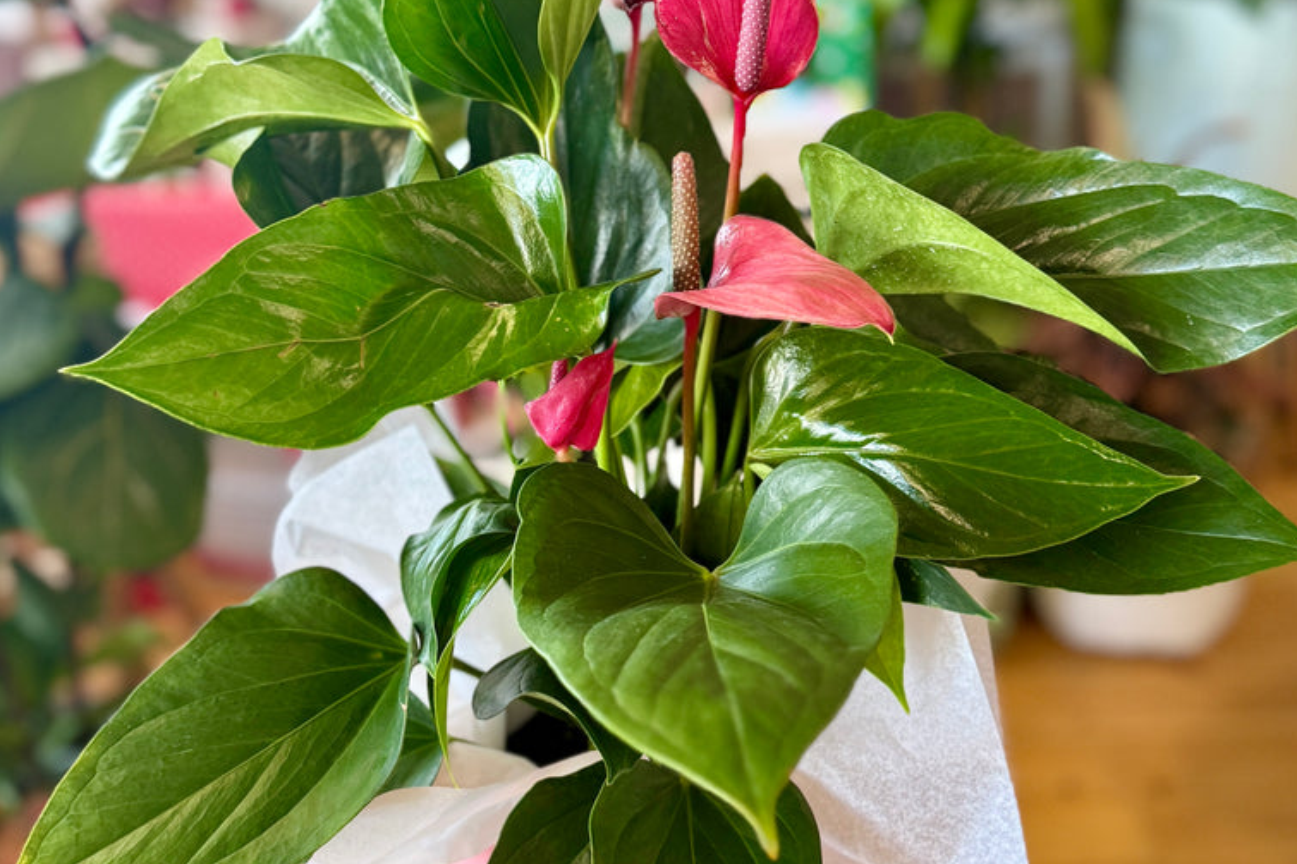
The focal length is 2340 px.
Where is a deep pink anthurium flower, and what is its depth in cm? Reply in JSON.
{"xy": [779, 280], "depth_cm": 92.5}
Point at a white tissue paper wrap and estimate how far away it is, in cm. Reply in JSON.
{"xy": [858, 784], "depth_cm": 112.6}
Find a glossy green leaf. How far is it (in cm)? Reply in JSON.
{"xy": [1132, 232], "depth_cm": 104.6}
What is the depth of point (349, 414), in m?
0.947
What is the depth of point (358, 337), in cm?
95.3
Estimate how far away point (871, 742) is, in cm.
112.5
